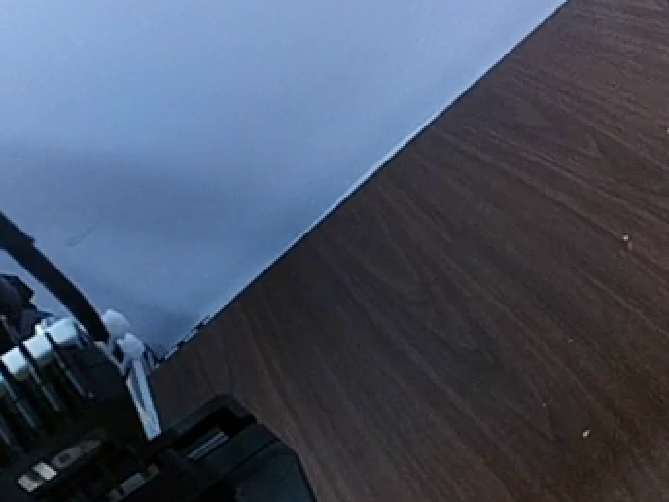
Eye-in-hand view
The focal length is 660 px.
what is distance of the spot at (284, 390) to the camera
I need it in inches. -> 21.8
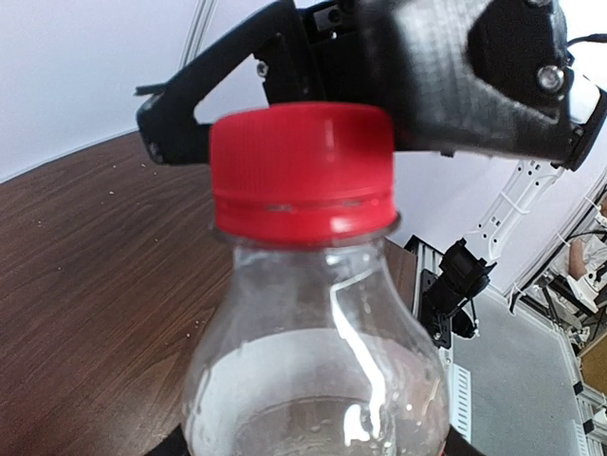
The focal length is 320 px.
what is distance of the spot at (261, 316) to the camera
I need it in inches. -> 2.5
